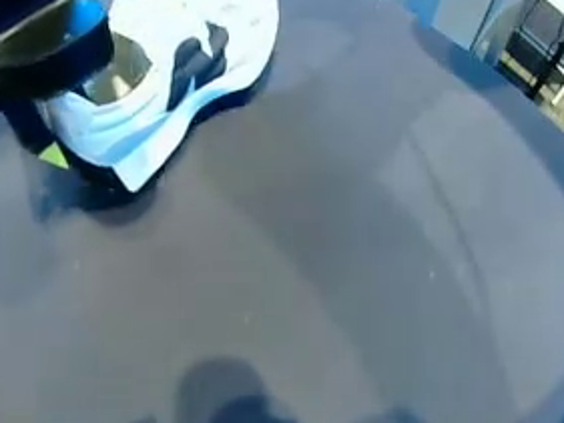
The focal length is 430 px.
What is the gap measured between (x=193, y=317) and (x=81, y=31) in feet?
0.759

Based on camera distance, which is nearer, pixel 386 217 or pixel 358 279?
pixel 358 279

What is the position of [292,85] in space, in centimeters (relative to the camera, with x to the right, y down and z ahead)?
(1.5, -13.9, 45.3)

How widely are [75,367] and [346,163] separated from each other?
307mm

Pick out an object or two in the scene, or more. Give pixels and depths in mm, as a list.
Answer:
- gripped shoe [179, 65]: 338 mm

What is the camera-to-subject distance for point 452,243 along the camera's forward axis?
38.0cm

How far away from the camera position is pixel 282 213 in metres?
0.377

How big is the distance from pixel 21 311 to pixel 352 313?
0.944ft

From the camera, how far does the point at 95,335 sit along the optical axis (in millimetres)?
311

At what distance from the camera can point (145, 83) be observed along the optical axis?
0.311 meters

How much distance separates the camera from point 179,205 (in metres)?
0.373

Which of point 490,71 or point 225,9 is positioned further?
point 490,71

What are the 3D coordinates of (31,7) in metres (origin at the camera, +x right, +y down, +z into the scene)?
(-0.129, -0.123, 0.188)

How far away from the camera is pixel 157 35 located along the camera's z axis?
1.035 feet

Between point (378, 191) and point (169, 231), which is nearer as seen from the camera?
point (169, 231)

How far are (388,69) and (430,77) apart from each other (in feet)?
0.179

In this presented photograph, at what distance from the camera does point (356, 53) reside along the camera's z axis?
48.9 centimetres

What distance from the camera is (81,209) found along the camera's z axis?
365 mm
